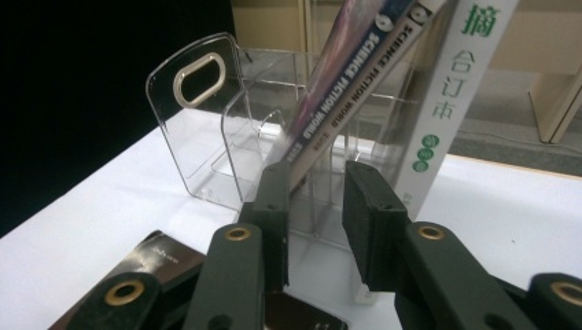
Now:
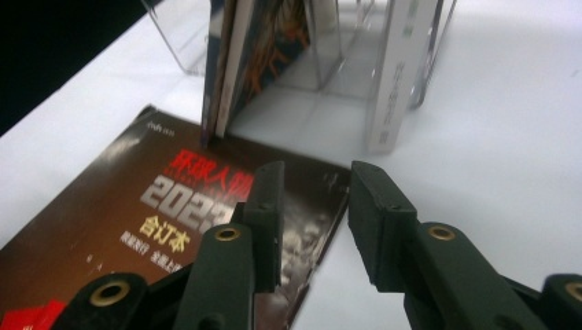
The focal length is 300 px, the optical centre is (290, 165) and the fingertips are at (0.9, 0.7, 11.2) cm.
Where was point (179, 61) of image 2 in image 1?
[185, 181]
